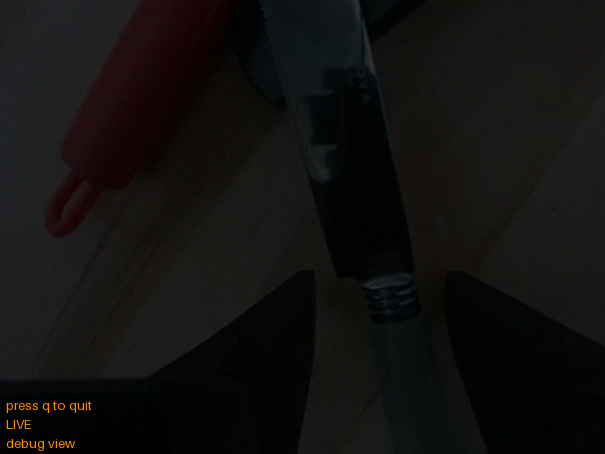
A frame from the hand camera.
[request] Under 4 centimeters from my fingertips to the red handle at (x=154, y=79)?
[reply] no
